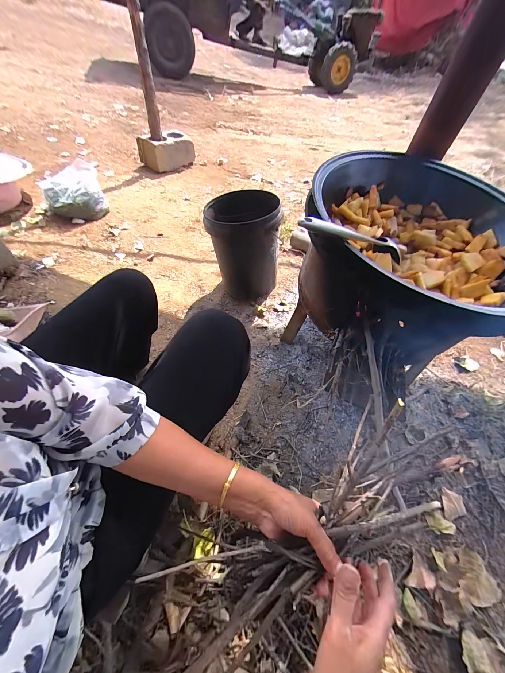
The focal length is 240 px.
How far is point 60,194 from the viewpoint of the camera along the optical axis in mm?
1396

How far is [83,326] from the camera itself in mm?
596

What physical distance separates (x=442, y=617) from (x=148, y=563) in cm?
71.1

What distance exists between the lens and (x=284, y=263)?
4.217ft

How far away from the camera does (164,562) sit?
22.72 inches

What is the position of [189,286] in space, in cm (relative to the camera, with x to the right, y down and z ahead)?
(-31.8, -25.4, 121.1)

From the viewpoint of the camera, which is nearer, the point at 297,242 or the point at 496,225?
the point at 496,225

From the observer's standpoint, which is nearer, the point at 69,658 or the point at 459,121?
the point at 69,658

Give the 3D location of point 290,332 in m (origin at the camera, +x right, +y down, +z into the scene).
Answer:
(0.139, -0.014, 0.879)

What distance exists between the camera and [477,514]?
698mm

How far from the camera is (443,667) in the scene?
539 millimetres

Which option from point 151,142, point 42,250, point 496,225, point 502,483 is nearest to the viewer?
point 496,225

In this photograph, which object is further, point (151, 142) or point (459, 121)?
point (151, 142)

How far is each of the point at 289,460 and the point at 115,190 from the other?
7.013 ft

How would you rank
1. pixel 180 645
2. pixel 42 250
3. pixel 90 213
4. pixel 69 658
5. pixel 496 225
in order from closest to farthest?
pixel 69 658, pixel 180 645, pixel 496 225, pixel 42 250, pixel 90 213

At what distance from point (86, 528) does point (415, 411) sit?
946mm

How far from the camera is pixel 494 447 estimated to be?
31.04 inches

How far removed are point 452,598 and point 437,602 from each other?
4.0 centimetres

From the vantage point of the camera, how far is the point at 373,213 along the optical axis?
0.697 meters

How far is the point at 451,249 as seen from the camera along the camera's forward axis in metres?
0.669

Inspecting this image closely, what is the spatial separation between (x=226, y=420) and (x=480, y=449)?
829mm

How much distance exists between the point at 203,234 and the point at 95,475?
142.7 cm

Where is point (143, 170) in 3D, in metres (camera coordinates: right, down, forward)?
(-0.929, -1.413, 2.052)
